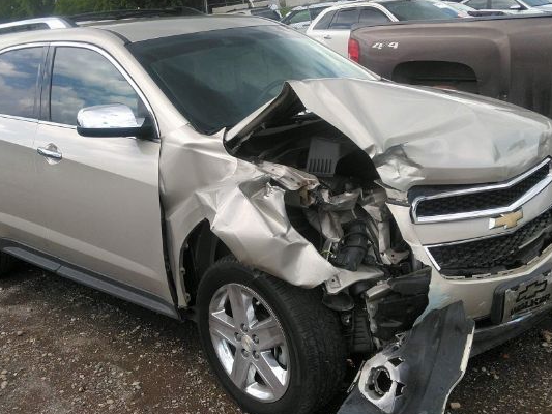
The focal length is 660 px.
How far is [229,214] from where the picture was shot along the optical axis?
2.73 metres

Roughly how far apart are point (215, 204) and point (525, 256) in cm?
131

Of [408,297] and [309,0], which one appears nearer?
[408,297]

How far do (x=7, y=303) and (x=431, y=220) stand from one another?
10.9 feet

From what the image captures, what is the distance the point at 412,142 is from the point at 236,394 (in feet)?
4.57

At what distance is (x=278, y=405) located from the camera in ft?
9.37

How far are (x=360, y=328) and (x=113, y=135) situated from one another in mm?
1494

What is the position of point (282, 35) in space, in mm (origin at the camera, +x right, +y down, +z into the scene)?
(38, -1112, 4276)

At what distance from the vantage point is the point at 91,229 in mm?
3632

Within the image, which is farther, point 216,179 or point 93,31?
point 93,31

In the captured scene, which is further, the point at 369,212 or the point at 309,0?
the point at 309,0

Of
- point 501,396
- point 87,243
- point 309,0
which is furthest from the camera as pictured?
point 309,0

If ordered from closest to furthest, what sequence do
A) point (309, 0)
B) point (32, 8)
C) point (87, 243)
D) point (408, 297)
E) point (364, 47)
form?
point (408, 297), point (87, 243), point (364, 47), point (309, 0), point (32, 8)

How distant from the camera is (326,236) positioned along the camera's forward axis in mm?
2750

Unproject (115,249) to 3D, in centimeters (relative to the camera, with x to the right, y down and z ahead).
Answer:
(-87, 23, 352)

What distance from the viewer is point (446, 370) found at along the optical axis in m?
2.41

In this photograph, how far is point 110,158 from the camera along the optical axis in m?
3.42

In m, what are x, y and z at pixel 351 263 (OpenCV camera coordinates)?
(0.30, 0.22, 2.62)

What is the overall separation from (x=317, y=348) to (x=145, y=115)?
1.49 m

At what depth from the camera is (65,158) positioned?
12.0 ft

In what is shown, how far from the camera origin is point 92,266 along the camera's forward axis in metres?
3.76

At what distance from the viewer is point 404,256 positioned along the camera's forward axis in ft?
8.77

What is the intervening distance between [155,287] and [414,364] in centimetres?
145
